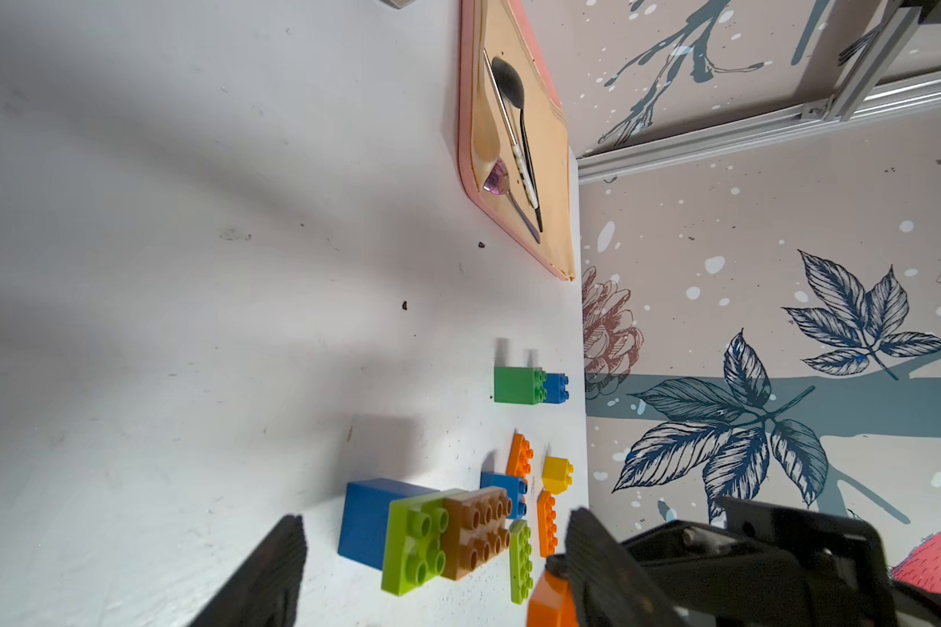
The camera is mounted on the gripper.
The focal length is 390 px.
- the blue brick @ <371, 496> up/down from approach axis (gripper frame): down: 8 centimeters
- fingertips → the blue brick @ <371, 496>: 11 centimeters
